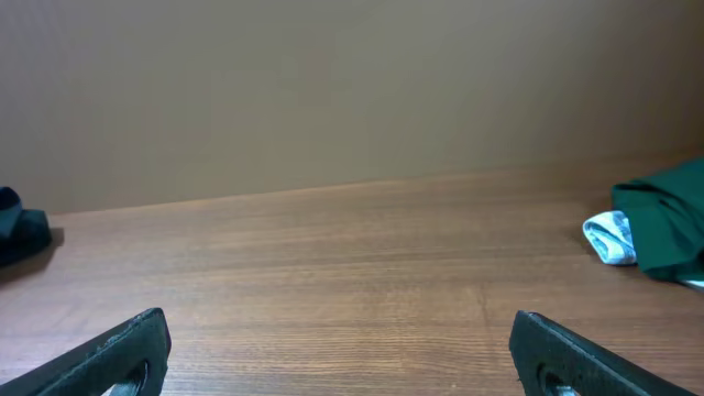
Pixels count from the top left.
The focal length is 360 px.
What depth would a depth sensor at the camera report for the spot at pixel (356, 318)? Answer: That's 34.6 cm.
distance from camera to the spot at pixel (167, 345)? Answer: 9.5 cm, roughly.
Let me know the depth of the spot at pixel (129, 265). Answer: The camera is 50.3 cm from the spot at pixel (129, 265).
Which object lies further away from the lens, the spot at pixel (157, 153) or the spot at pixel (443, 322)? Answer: The spot at pixel (157, 153) sits farther back.
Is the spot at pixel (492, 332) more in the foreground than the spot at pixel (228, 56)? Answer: yes
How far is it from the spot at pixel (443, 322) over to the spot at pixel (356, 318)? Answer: Around 8.2 cm, point to point.
